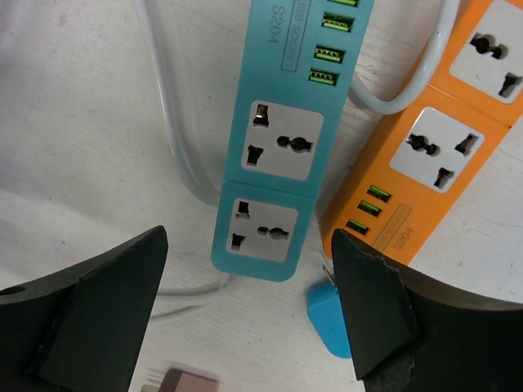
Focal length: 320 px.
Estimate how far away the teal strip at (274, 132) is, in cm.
15.2
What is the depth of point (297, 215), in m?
0.17
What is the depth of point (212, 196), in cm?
21.3
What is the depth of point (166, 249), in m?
0.16
